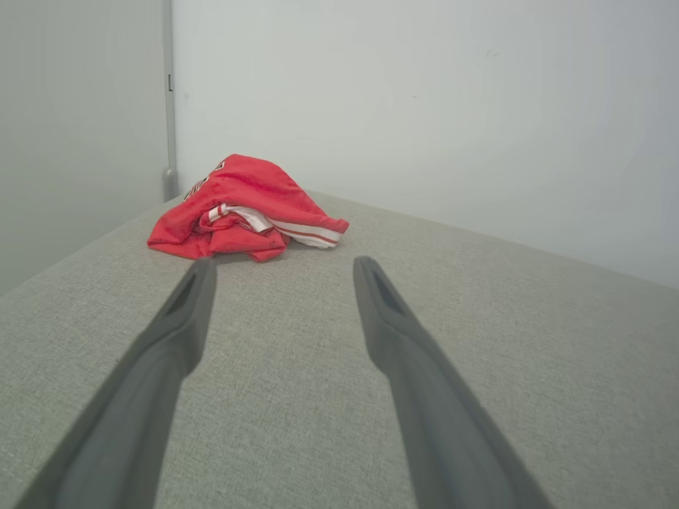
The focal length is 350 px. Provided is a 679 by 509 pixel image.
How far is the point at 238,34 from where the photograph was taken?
2.251 ft

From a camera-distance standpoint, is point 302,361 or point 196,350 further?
point 302,361

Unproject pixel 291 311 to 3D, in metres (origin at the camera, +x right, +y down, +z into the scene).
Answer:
(-0.042, 0.049, 0.299)

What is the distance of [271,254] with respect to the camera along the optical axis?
0.349 metres

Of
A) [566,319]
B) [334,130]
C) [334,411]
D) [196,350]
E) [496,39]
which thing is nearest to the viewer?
[196,350]

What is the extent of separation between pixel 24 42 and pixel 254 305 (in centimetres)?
54.5

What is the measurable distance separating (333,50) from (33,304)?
25.47 inches

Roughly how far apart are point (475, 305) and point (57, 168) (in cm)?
67.5

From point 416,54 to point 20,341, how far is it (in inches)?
27.89

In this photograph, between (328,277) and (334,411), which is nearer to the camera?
(334,411)

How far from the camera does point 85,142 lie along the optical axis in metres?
0.577

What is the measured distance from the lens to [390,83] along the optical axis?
0.671 meters

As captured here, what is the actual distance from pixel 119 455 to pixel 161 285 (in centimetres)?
27.6

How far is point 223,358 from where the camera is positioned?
25.0 cm

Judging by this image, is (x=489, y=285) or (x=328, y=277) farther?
(x=489, y=285)

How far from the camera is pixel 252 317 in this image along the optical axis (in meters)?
0.286

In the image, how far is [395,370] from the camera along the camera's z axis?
0.253 feet

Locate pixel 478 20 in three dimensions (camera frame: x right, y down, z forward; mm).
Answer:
(238, -402, 600)

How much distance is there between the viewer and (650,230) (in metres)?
0.692

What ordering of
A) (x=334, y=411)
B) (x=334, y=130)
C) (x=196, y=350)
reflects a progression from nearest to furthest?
(x=196, y=350) < (x=334, y=411) < (x=334, y=130)

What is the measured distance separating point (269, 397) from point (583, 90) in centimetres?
70.8

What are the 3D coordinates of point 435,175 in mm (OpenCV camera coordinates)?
(193, -161, 729)

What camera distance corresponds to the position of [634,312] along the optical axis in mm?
409
